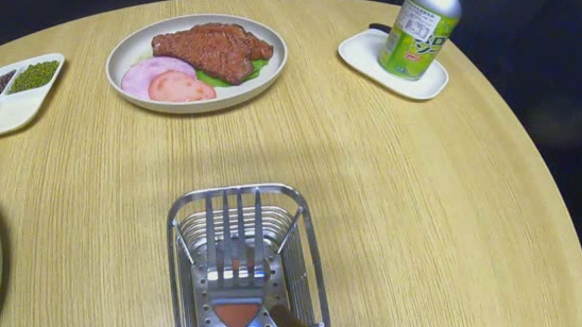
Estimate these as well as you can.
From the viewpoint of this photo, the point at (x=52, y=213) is 277mm away.
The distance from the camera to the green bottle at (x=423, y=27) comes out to 358mm.
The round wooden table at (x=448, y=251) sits 296mm from the camera.
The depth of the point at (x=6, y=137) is 330mm.
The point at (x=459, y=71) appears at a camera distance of 489mm.
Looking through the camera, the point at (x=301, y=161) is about 332mm away.
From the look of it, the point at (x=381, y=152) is 352mm from the camera.
